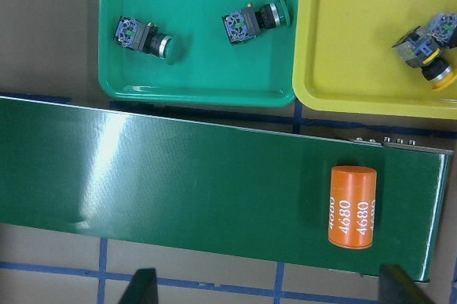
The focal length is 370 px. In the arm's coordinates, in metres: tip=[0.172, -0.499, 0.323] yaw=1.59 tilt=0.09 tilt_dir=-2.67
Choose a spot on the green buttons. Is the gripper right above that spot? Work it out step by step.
Green buttons: at (143, 34)
Spot straight below the gripper: (259, 187)
Error right in the image ≈ -0.135 m
Error up in the image ≈ 0.184 m
Image right, in the arm's axes = (cos(yaw), sin(yaw)) = (cos(1.59), sin(1.59)) = (-0.019, 1.000)
Image up, in the arm's axes = (-sin(yaw), cos(yaw)) = (-1.000, -0.019)
Move = error right · image right + error up · image up = -0.135 · (-0.019, 1.000) + 0.184 · (-1.000, -0.019) = (-0.181, -0.138) m
Goal = tip + move = (0.172, -0.499) + (-0.181, -0.138) = (-0.009, -0.637) m
Distance to move = √((-0.181)² + (-0.138)²) = 0.228 m
Lined up (within 0.02 m)? 0.228 ≥ 0.02, so no
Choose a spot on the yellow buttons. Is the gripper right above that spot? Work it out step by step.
Yellow buttons: at (433, 44)
Spot straight below the gripper: (259, 187)
Error right in the image ≈ 0.208 m
Error up in the image ≈ 0.161 m
Image right, in the arm's axes = (cos(yaw), sin(yaw)) = (cos(1.59), sin(1.59)) = (-0.019, 1.000)
Image up, in the arm's axes = (-sin(yaw), cos(yaw)) = (-1.000, -0.019)
Move = error right · image right + error up · image up = 0.208 · (-0.019, 1.000) + 0.161 · (-1.000, -0.019) = (-0.165, 0.205) m
Goal = tip + move = (0.172, -0.499) + (-0.165, 0.205) = (0.007, -0.294) m
Distance to move = √((-0.165)² + 0.205²) = 0.263 m
Lined up (within 0.02 m)? 0.263 ≥ 0.02, so no
